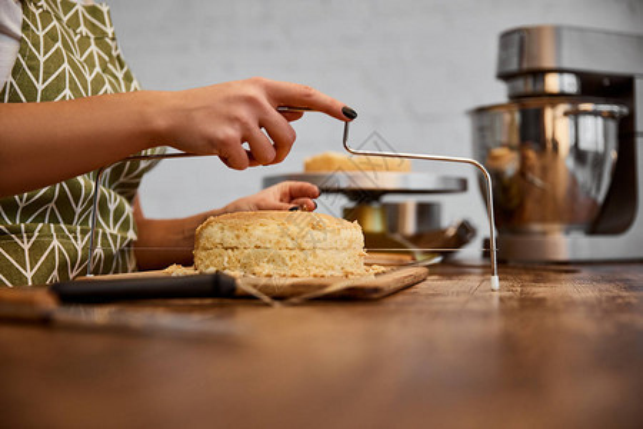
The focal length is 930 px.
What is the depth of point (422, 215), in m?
1.481
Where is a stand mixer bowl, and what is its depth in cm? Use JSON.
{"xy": [547, 160], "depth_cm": 126.4}
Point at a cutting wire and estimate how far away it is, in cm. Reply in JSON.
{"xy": [350, 149], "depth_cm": 79.0}
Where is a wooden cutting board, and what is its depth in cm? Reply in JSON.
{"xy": [319, 283], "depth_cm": 73.9}
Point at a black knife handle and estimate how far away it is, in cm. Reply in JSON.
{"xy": [145, 288], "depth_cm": 66.5}
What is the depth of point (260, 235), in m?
0.827
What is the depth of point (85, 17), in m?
1.051
